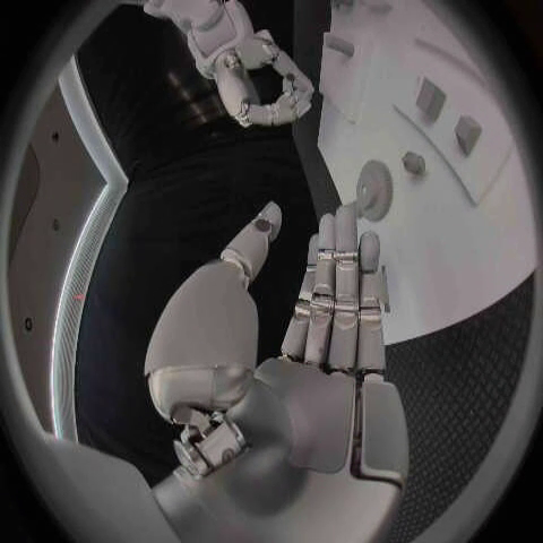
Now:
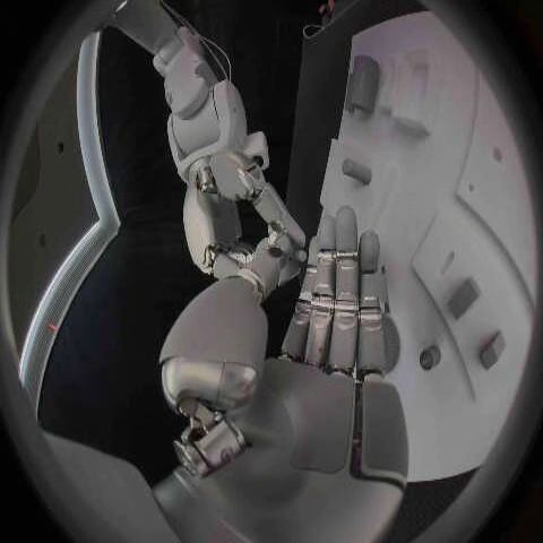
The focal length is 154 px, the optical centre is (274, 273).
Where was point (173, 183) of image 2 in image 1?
[176, 120]
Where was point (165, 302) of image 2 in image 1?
[182, 232]
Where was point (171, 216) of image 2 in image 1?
[177, 155]
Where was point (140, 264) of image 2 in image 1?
[154, 207]
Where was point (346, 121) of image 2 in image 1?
[335, 16]
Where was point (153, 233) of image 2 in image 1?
[161, 176]
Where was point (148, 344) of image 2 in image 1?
[170, 274]
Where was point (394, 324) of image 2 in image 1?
[386, 163]
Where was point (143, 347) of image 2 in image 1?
[165, 278]
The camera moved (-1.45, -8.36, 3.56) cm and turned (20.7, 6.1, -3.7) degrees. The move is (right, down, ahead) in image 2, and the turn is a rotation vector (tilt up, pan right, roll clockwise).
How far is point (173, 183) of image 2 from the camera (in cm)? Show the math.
Same point in image 1: (176, 120)
Lens distortion: too large to triangulate
Estimated depth ≈ 110.6 cm
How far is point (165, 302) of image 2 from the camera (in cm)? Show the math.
Same point in image 1: (182, 232)
Lens distortion: too large to triangulate
Estimated depth ≈ 83.3 cm
